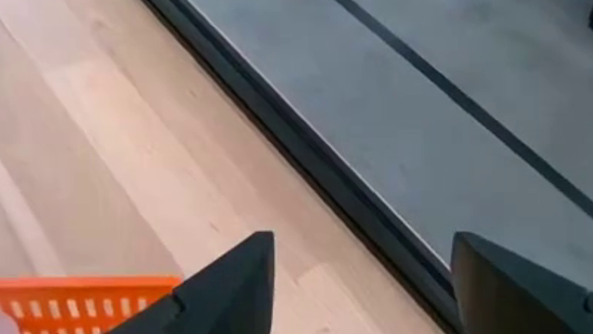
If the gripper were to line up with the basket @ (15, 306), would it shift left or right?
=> Left, as far as I can tell.
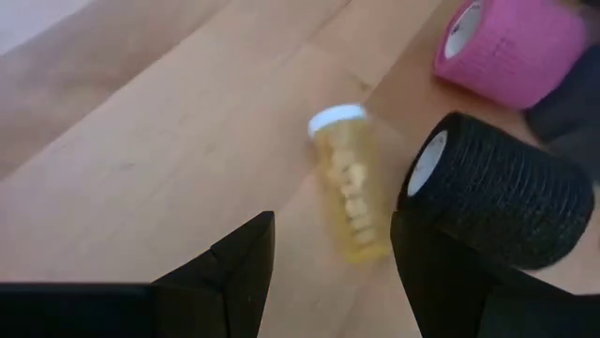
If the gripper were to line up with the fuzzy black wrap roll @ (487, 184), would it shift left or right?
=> Right, as far as I can tell.
